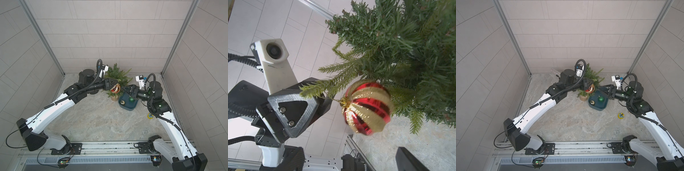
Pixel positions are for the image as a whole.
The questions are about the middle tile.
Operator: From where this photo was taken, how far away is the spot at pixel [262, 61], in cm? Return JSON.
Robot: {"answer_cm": 17.5}
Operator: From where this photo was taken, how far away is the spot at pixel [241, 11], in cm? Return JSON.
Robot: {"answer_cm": 67.1}
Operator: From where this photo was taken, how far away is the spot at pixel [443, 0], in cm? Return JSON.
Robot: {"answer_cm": 11.6}
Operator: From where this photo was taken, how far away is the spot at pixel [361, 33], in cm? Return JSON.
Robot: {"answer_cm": 14.2}
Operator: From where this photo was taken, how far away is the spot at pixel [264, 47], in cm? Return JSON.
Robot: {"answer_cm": 16.7}
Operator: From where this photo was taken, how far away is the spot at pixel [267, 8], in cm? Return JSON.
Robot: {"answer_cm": 69.4}
